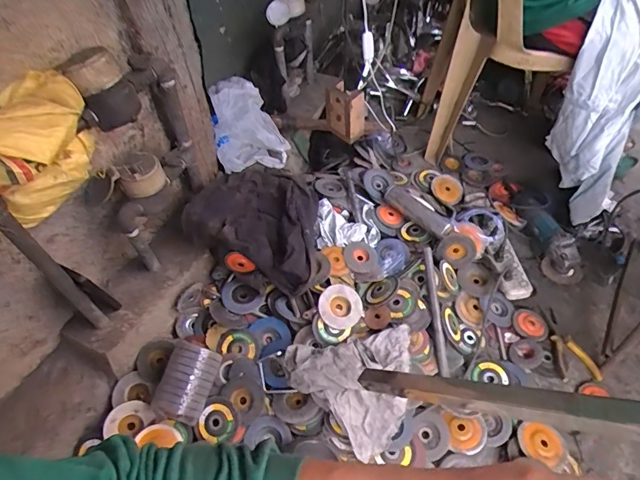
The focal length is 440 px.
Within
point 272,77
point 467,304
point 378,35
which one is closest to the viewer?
point 467,304

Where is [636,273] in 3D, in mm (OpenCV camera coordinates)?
(820, 87, 1145)

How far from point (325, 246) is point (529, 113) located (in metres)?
0.968

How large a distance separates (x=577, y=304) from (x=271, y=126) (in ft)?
3.191

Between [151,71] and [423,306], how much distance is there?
28.98 inches

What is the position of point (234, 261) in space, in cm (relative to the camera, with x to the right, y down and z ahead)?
(-19.2, 4.8, 99.8)

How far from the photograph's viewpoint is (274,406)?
0.935 metres

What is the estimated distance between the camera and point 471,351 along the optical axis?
3.345 feet

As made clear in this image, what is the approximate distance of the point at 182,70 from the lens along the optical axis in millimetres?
917

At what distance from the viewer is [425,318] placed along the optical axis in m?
1.010

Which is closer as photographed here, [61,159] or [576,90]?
[61,159]

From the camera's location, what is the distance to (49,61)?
72.0 cm

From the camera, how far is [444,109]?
1.308 metres

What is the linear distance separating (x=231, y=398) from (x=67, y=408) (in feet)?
1.042

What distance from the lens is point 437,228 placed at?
110.2cm

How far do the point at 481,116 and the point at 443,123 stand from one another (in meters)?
0.287

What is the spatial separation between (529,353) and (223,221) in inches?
30.01

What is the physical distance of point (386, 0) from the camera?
1.770m

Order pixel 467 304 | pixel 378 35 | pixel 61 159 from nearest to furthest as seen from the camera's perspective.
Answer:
1. pixel 61 159
2. pixel 467 304
3. pixel 378 35

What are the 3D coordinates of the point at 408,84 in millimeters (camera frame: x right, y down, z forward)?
(309, -545, 1546)

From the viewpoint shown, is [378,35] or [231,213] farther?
[378,35]

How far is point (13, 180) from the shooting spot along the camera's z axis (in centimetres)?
59.1

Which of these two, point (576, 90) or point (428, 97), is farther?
point (428, 97)
